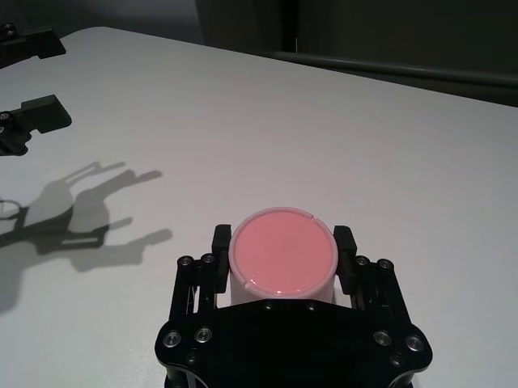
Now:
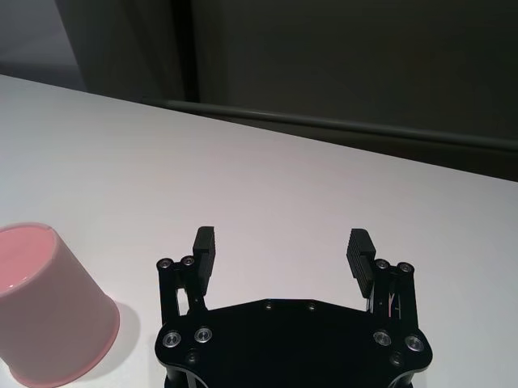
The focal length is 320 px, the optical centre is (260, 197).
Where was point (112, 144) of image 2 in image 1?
[258, 104]
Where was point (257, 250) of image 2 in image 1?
[463, 236]
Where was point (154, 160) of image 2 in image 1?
[310, 123]
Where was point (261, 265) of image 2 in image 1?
[473, 254]
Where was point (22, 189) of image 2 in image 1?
[185, 153]
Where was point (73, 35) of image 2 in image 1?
out of view
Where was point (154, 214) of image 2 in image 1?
[330, 187]
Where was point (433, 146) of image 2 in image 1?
out of view
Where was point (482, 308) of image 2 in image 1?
out of view
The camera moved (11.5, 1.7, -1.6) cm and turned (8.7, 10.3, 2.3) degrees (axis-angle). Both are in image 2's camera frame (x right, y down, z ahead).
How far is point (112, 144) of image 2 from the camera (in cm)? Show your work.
In image 1: (258, 104)
Lens distortion: small
With the camera's turn undone = (258, 104) rotated by (-8.7, -10.3, -2.3) degrees = (198, 155)
Shift in x = 198 - 112 = 86 px
Pixels from centre = 198 - 260 = -62 px
Depth = (focal length · move right - pixels from centre · move ahead) / shift = (320 · 11.5 - (-62) · (-1.6)) / 86 = (3680 - 99.2) / 86 = 3580.8 / 86 = 41.6 cm
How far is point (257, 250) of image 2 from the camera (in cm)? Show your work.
In image 1: (463, 236)
Lens distortion: small
With the camera's turn undone = (463, 236) rotated by (-8.7, -10.3, -2.3) degrees = (396, 274)
Shift in x = 396 - 257 = 139 px
Pixels from centre = 396 - 260 = 136 px
Depth = (focal length · move right - pixels from centre · move ahead) / shift = (320 · 11.5 - 136 · (-1.6)) / 139 = (3680 - (-217.6)) / 139 = 3897.6 / 139 = 28.0 cm
